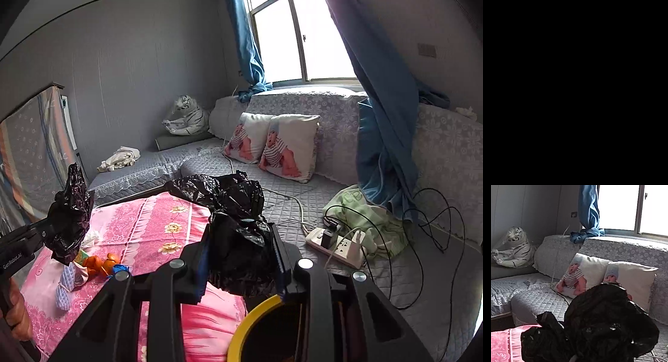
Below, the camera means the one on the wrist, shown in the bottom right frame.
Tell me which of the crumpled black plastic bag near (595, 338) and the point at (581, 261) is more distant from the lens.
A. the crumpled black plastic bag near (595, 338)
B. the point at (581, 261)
B. the point at (581, 261)
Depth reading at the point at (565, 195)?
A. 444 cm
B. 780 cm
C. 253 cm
C. 253 cm
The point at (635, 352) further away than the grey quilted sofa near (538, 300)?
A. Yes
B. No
B. No
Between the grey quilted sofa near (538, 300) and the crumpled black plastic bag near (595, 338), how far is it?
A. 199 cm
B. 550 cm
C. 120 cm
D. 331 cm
C. 120 cm
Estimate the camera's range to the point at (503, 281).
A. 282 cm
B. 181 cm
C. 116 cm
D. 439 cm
B. 181 cm
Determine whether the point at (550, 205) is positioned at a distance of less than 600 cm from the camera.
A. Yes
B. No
A. Yes
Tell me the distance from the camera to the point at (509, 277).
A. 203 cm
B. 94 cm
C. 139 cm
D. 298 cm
A. 203 cm
